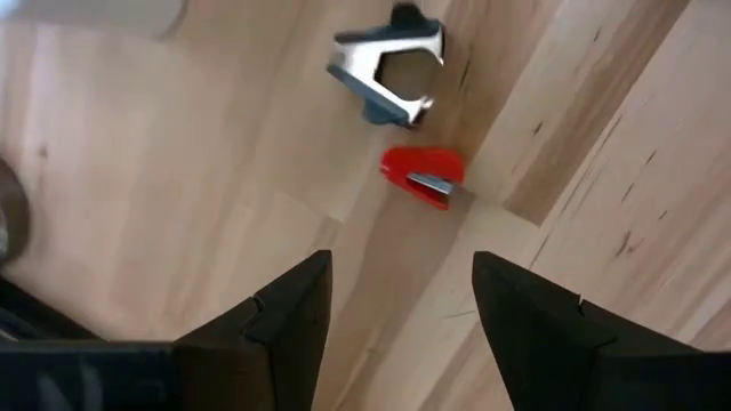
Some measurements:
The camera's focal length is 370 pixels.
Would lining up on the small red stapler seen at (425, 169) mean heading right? Yes.
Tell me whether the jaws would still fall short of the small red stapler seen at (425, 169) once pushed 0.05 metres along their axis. Yes.
